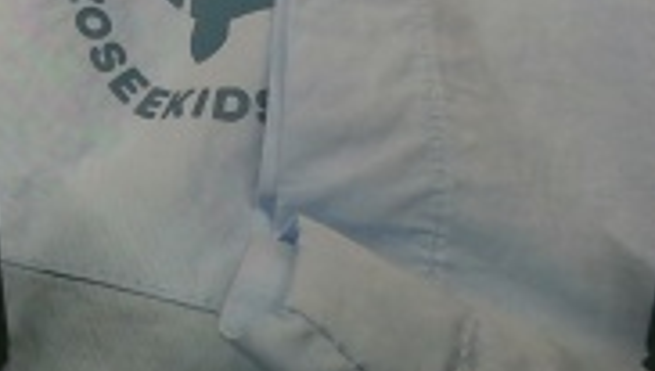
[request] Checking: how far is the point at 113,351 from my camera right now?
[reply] Maybe 11.5cm.
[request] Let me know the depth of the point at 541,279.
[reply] Looks like 11.5cm.
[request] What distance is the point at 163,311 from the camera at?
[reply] Close to 11.6cm.
